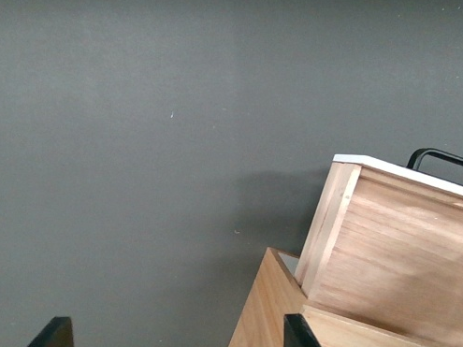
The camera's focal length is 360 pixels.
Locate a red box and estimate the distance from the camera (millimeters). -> not visible
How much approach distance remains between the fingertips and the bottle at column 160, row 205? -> not visible
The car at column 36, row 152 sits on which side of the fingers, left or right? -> car not found
Where in the image can you see the drawer? -> column 406, row 245
